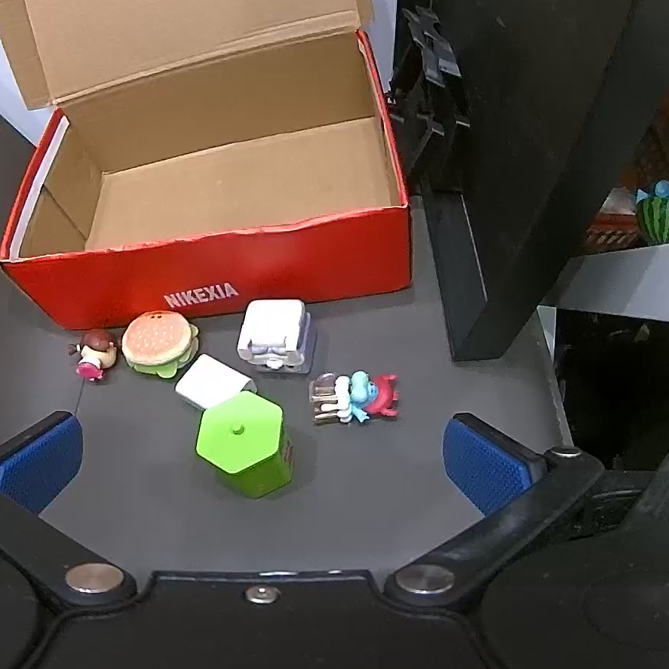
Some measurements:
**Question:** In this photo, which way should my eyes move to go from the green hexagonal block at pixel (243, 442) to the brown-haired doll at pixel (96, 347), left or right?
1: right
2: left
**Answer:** 2

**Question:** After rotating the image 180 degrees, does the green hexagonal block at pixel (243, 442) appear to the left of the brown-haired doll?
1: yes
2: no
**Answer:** 1

